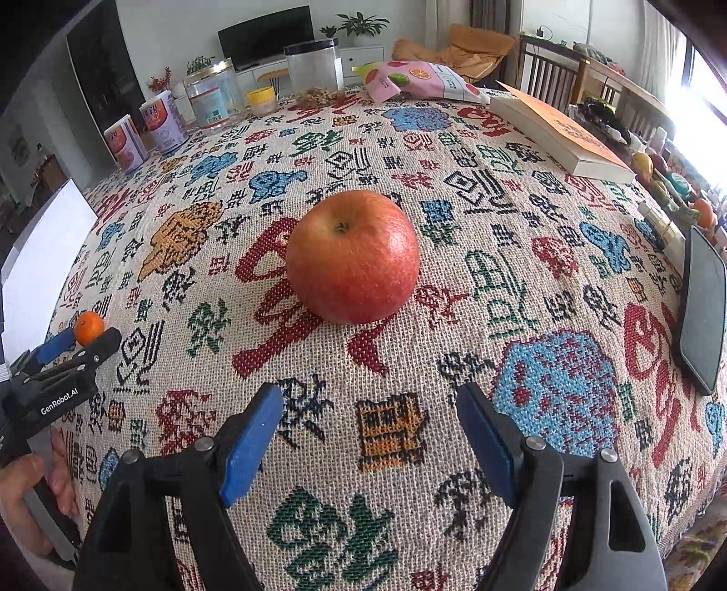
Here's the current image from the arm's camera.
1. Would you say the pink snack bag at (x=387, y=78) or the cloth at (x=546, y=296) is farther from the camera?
the pink snack bag
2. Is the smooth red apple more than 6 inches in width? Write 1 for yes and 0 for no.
0
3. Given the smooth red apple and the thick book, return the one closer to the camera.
the smooth red apple
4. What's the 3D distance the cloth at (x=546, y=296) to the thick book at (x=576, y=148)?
~8 inches
